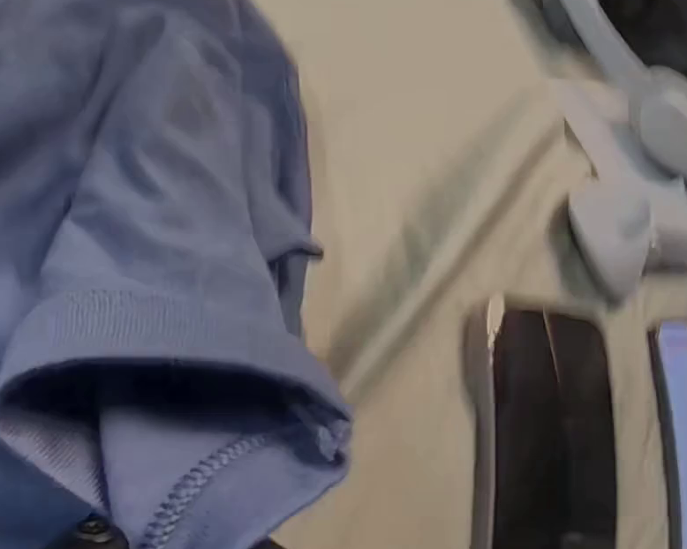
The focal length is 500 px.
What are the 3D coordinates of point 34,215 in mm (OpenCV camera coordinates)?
(-122, -25, 174)

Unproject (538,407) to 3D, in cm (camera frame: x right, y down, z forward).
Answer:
(8.8, 5.5, 21.1)

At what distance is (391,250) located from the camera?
223 mm

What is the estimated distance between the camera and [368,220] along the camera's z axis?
0.227 m

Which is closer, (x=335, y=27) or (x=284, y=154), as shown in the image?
(x=284, y=154)

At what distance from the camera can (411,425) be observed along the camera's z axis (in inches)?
7.46

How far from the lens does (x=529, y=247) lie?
0.254 metres

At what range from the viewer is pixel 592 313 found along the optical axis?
0.247 metres

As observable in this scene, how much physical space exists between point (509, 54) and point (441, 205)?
17.5 cm

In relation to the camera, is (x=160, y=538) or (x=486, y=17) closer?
(x=160, y=538)

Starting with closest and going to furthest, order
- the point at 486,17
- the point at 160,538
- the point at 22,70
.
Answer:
the point at 160,538
the point at 22,70
the point at 486,17

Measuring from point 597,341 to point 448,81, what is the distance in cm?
16.8

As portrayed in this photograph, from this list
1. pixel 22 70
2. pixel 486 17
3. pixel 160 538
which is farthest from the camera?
pixel 486 17

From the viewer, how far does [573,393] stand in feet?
0.725

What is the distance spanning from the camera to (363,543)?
16.4 centimetres

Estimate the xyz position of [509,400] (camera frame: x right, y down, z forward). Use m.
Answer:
(0.072, 0.051, 0.208)

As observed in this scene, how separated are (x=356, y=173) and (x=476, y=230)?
0.063 metres

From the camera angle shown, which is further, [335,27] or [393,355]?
[335,27]

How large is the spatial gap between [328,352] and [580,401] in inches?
4.92

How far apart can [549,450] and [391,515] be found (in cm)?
7.9

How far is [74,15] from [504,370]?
10.93 inches

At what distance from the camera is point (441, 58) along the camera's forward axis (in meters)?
0.309

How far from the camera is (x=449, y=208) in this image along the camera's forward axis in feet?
0.799
